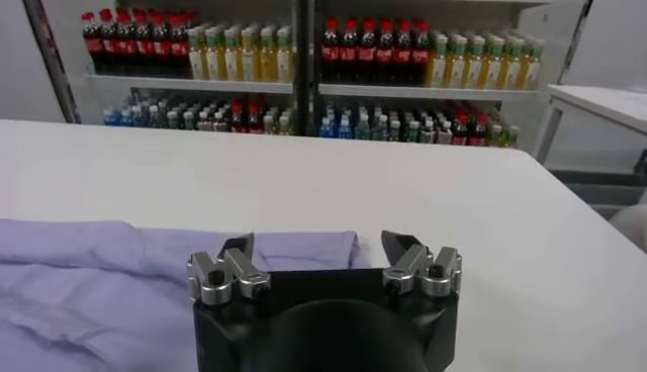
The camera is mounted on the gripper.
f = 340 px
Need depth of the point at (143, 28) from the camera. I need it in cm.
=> The point at (143, 28) sits about 132.9 cm away.
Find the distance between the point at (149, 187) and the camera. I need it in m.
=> Approximately 0.461 m.
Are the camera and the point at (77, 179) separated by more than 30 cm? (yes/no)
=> yes
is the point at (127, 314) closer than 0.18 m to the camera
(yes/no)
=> no
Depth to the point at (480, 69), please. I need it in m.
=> The point at (480, 69) sits about 1.319 m away.
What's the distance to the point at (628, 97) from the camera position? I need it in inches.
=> Approximately 41.6 in.
